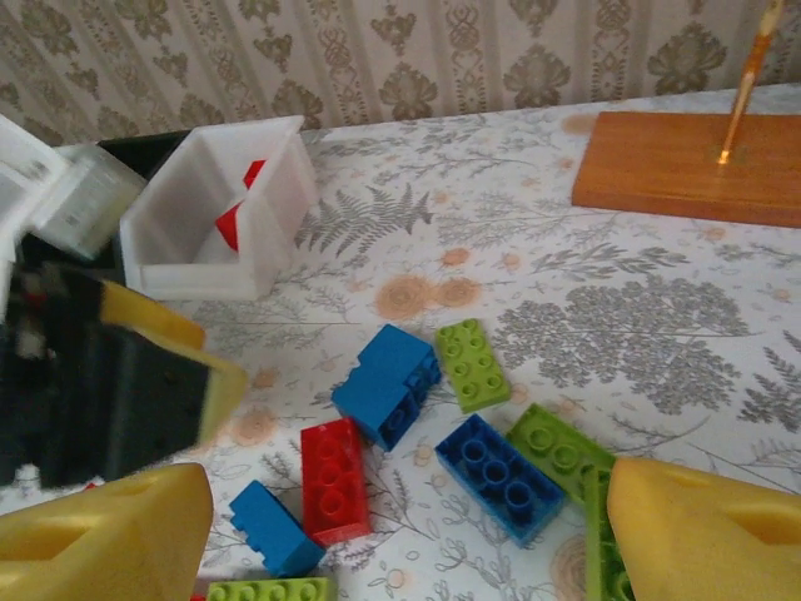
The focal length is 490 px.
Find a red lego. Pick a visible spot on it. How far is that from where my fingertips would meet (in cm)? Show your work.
Where the fingertips would meet: at (410, 486), depth ≈ 9.3 cm
Red lego: at (334, 488), depth ≈ 26.8 cm
Ahead = object depth − fingertip depth = 26.8 − 9.3 = 17.5 cm
Right of the fingertips ≈ -3.9 cm
Down from the fingertips ≈ 6.8 cm
Total distance = √(ahead² + right² + down²) = √(17.5² + (-3.9)² + 6.8²) = 19.2 cm
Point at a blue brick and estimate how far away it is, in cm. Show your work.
Pixel: (513, 491)
Edges: (454, 432), (546, 524)
Apparent size = √((546 − 454)² + (524 − 432)²) = 130 px
Physical size ≈ 6.6 cm
Distance = focal length × physical size ÷ apparent size = 490 × 6.6 ÷ 130 = 24.9 cm
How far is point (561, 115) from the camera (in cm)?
49.8
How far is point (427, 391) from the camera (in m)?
0.313
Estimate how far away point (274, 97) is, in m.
0.593
